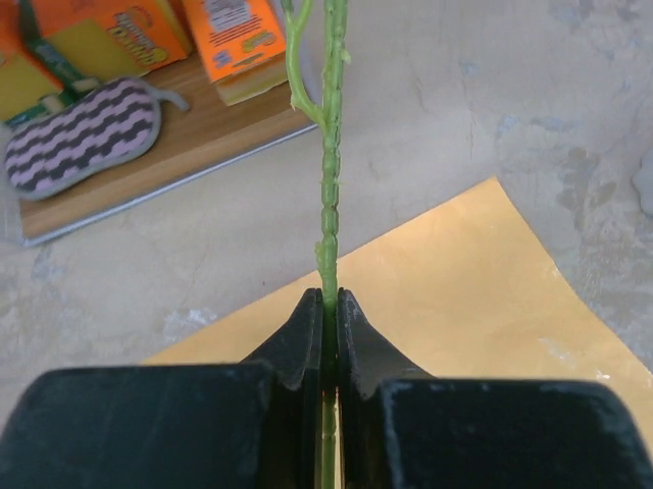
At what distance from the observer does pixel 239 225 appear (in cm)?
35.0

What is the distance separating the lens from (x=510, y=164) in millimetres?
337

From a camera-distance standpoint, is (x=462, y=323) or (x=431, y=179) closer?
(x=462, y=323)

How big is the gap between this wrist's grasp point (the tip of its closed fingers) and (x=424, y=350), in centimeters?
17.1

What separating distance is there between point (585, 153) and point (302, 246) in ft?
0.82

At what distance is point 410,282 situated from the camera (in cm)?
31.3

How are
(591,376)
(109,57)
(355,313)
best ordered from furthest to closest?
(109,57) → (591,376) → (355,313)

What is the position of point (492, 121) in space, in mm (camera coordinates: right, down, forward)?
(139, -114, 351)

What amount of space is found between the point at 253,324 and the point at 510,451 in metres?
0.30

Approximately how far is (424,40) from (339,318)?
365 mm

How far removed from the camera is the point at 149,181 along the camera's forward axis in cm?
36.3

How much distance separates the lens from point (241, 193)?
35.9cm

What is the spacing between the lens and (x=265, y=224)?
34.7cm

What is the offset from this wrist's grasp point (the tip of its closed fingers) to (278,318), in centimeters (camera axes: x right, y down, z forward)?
(-4.3, 3.5, 16.7)

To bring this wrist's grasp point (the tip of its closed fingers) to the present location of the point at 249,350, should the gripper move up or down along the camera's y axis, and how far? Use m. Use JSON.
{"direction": "down", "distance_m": 0.060}

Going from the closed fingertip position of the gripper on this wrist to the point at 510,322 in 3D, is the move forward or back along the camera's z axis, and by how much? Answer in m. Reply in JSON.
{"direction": "forward", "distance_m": 0.146}

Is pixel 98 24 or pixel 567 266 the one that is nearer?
pixel 567 266

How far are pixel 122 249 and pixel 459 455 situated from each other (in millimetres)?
383

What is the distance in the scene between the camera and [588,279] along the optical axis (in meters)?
0.30

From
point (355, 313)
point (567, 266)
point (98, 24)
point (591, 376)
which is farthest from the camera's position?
point (98, 24)

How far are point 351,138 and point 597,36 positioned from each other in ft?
0.81

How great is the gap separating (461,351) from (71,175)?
0.36m

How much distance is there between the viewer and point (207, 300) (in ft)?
1.09

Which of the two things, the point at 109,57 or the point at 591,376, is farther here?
the point at 109,57

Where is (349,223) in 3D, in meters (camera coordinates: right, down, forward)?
(0.012, -0.023, 0.338)

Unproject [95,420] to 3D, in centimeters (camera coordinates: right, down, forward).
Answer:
(-1.9, 1.3, 3.1)

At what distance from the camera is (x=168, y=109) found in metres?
0.38
